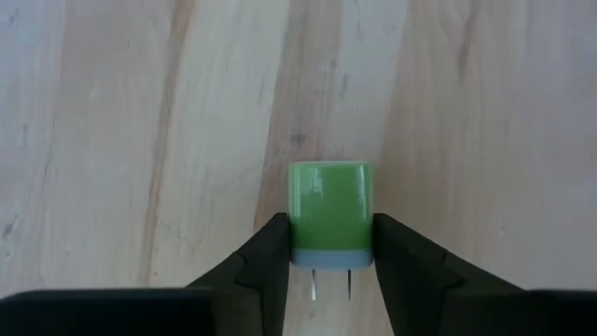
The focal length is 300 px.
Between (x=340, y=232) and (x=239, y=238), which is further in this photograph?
(x=239, y=238)

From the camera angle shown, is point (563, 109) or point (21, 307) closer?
point (21, 307)

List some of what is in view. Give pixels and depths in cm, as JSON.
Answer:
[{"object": "small green plastic plug", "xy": [328, 215], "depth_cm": 9.5}, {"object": "wooden table", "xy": [112, 140], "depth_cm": 12.7}]

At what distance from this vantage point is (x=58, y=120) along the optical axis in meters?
0.13

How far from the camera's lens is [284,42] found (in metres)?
0.12

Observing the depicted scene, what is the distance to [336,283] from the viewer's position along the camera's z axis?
0.12 metres

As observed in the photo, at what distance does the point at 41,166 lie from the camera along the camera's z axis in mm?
130

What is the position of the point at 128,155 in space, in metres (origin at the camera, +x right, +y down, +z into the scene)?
(-0.073, -0.007, 0.127)

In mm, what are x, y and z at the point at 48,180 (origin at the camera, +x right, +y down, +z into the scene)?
(-110, 4, 130)

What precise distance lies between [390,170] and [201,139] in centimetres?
7.7

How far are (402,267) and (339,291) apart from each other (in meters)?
0.05

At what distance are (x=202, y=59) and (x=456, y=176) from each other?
0.11 m

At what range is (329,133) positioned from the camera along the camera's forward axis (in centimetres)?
12.0

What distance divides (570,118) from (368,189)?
0.09 m

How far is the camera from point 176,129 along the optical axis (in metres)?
0.12

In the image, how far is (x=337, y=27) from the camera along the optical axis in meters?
0.12

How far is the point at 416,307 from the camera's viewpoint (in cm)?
7.1
